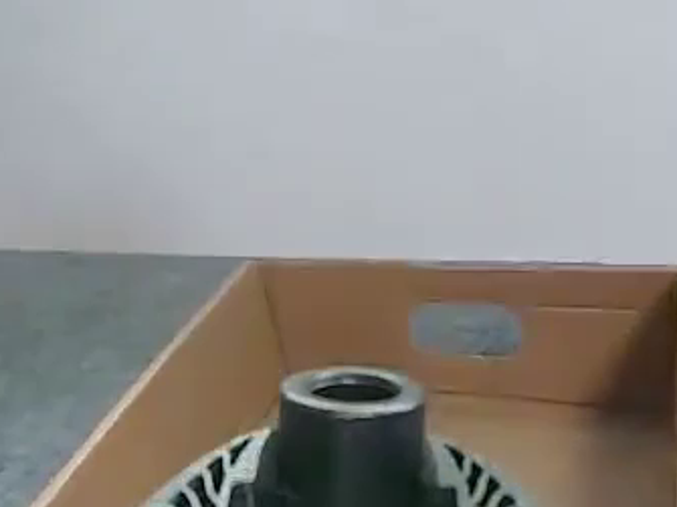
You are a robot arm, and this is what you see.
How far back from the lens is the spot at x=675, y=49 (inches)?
17.0
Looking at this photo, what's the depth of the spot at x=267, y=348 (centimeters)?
39.7
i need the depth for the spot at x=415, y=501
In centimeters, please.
11.2
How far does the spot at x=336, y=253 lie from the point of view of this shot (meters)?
0.556
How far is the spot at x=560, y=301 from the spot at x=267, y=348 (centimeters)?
12.7
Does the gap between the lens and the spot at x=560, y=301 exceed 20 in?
no
